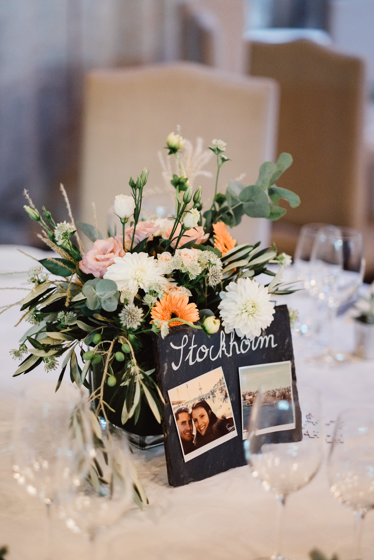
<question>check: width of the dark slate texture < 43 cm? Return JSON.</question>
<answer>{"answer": true}</answer>
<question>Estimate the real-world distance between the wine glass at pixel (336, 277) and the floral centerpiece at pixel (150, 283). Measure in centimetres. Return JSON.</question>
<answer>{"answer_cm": 47.9}</answer>
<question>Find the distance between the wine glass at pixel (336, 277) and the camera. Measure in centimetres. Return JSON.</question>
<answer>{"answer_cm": 134.7}</answer>
